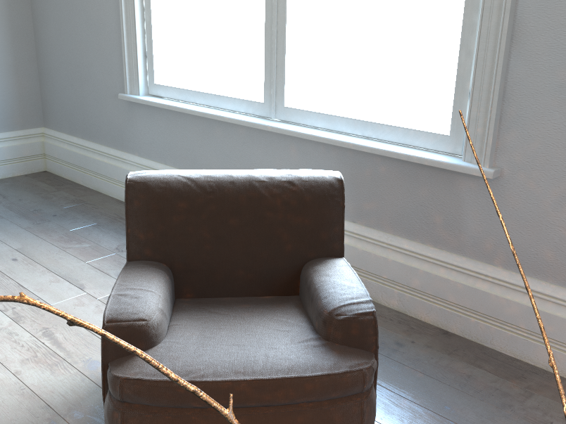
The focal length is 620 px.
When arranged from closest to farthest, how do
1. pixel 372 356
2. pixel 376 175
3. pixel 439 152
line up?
pixel 372 356
pixel 439 152
pixel 376 175

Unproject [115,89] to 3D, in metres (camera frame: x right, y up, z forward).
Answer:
(-1.15, 0.84, 4.31)

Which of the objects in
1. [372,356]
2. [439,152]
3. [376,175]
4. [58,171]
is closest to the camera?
[372,356]

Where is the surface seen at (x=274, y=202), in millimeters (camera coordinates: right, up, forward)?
(-29, 32, 2232)

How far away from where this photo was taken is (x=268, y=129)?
328cm

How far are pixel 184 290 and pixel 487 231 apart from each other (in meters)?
1.28

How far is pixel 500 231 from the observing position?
258 cm

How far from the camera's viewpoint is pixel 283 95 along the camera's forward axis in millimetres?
3296

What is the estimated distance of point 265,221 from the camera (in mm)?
2235

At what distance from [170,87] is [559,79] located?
241 centimetres

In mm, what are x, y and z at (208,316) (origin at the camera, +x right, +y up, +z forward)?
(-249, -346, 2068)

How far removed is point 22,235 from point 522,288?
2858 mm

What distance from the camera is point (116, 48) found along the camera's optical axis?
13.7 feet

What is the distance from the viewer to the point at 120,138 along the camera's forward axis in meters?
4.40

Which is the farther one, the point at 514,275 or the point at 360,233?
the point at 360,233

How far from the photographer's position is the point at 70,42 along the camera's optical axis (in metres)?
4.58

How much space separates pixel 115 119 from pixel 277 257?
2.55 meters

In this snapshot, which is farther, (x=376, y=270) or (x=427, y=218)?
(x=376, y=270)

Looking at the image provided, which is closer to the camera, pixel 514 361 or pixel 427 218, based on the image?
pixel 514 361

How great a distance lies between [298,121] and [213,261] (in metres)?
1.26

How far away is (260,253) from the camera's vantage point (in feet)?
7.38

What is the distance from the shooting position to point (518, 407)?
7.49 ft

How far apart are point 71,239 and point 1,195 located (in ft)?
3.71
